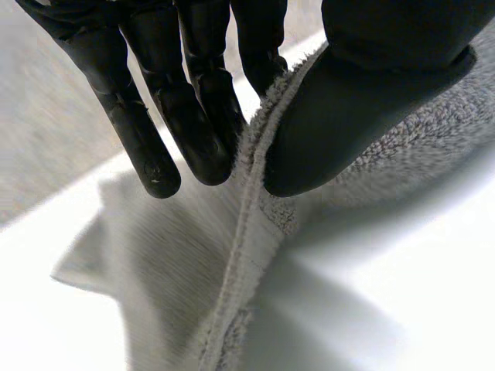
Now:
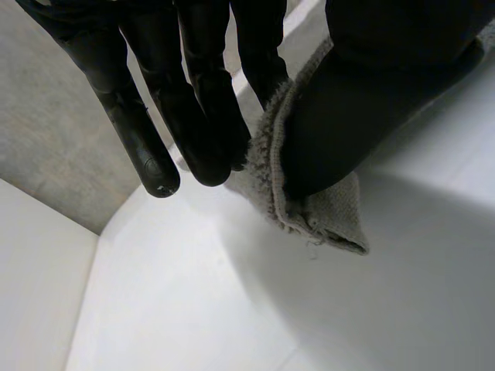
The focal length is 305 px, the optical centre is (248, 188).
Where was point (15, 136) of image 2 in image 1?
out of view
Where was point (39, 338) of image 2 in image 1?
out of view
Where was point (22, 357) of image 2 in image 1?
out of view
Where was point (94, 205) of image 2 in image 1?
out of view
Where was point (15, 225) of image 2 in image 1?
out of view
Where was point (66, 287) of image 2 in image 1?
out of view
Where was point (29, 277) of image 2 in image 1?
out of view
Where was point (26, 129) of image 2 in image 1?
out of view
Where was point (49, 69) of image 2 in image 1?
out of view
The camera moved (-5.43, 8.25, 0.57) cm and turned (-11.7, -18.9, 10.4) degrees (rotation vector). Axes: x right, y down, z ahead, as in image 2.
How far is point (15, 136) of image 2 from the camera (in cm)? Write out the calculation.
Match in image 1: out of view, so can't triangulate
Estimated depth ≈ 53.1 cm
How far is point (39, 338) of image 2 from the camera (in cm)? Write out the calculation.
Match in image 1: out of view, so can't triangulate
Estimated depth ≈ 33.3 cm
